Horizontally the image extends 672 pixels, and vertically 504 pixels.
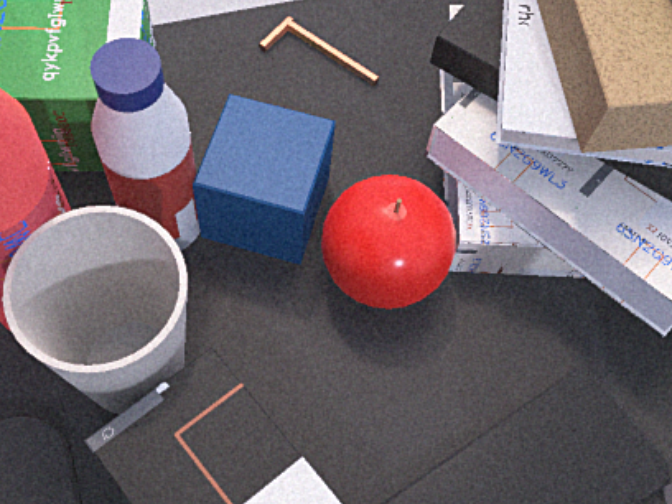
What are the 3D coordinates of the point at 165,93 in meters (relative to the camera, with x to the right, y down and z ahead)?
(-0.077, -0.071, 0.369)

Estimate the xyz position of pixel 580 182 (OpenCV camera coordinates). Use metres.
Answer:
(0.121, -0.034, 0.424)

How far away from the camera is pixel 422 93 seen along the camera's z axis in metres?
0.52

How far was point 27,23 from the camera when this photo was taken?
44.0 centimetres

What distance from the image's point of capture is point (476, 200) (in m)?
0.45

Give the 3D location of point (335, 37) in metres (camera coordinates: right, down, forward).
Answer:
(-0.002, -0.137, 0.538)

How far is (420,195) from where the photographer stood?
0.42m

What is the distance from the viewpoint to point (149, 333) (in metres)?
0.43

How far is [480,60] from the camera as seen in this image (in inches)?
16.82

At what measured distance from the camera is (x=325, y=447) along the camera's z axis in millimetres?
416

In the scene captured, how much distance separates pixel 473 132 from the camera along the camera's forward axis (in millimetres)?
433

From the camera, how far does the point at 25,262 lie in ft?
1.13
